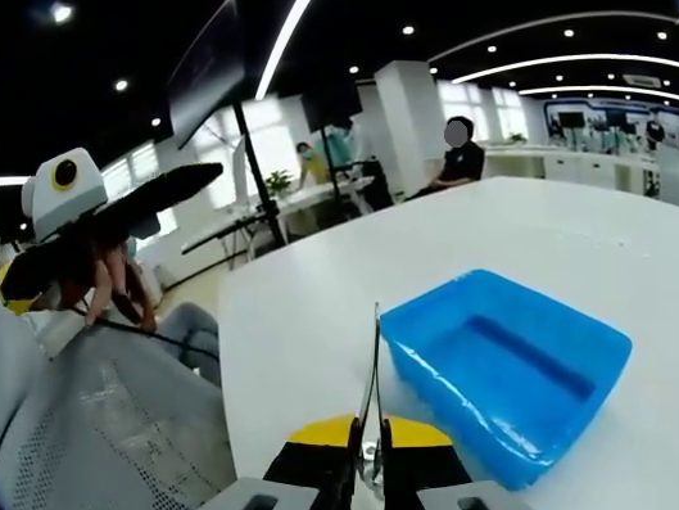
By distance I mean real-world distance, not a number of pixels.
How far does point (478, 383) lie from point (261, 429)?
18.4cm

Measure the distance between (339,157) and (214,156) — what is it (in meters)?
2.74

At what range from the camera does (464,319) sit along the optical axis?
0.779 ft

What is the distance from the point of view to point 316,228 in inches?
116.72

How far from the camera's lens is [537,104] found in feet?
15.34

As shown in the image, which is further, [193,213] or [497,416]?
[193,213]

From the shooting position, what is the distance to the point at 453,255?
15.93 inches

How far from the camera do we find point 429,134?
348.6 centimetres

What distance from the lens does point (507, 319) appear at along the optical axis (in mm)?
204

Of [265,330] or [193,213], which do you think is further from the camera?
[193,213]

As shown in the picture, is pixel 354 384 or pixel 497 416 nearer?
pixel 497 416

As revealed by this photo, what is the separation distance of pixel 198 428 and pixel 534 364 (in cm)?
29.9

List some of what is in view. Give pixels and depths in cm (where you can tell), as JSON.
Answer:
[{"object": "grey mesh chair", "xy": [95, 430]}, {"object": "blue container", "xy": [506, 369], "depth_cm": 17.2}]

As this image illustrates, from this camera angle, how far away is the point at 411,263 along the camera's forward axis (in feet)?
1.36

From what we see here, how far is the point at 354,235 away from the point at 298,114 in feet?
13.01

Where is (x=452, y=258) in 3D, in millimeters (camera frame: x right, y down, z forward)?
(172, 4, 391)

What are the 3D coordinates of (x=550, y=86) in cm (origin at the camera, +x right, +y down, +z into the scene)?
(435.8, -392.2, 372.3)

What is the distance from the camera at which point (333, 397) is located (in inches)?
8.21
